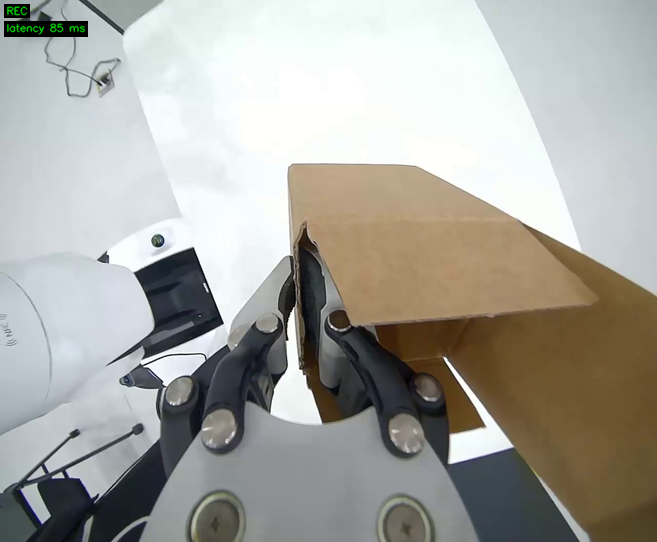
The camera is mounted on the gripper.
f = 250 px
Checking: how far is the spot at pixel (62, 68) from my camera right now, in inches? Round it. 51 in
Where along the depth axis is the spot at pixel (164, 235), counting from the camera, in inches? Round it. 35 in
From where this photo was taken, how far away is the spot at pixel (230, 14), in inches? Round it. 16 in
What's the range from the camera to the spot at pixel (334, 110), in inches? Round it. 15 in
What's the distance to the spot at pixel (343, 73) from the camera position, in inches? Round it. 15 in
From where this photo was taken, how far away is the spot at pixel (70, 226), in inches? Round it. 54 in
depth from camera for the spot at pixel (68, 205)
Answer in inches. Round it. 53 in
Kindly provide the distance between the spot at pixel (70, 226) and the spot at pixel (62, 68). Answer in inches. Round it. 38 in
